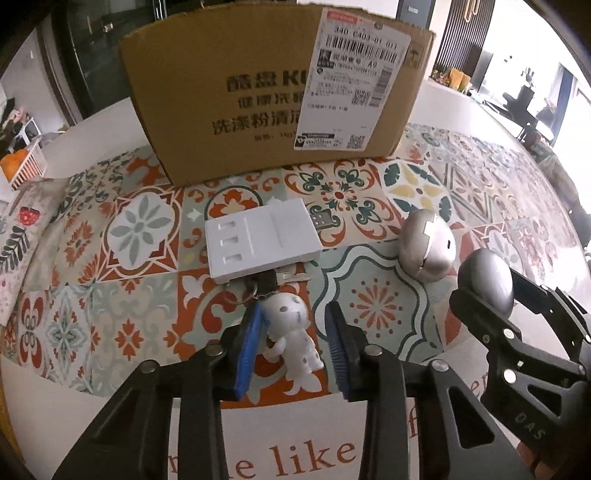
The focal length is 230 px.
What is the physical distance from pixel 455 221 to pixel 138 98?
0.296 m

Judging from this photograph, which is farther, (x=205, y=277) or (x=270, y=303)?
(x=205, y=277)

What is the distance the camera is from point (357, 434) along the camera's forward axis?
0.107 meters

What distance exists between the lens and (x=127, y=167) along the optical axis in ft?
0.701

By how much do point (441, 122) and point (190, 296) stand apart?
0.459m

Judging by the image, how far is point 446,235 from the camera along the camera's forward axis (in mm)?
145

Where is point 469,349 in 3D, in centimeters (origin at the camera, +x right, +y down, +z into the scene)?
(14.4, 8.0, 13.1)

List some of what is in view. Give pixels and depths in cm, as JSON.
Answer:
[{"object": "brown cardboard box", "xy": [236, 99], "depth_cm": 12.9}, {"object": "small white figurine keychain", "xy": [291, 339], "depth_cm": 11.6}, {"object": "flat white USB hub", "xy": [262, 240], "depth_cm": 15.0}, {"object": "silver egg-shaped case", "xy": [428, 249], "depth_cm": 13.8}, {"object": "patterned tablecloth", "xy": [369, 310], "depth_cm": 14.7}]

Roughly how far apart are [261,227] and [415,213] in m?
0.119

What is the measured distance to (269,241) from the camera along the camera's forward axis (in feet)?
0.492

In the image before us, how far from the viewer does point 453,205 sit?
0.653 feet

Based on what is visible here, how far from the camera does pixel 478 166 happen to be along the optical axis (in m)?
0.246

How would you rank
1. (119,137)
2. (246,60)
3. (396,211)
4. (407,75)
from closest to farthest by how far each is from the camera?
(246,60) → (407,75) → (396,211) → (119,137)

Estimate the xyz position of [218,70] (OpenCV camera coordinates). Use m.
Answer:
(-0.047, -0.115, 0.105)

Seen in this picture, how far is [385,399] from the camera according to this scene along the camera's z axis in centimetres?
5.2

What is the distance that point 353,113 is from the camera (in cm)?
16.0

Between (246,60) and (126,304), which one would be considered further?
(126,304)

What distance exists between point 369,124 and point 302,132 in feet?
0.207
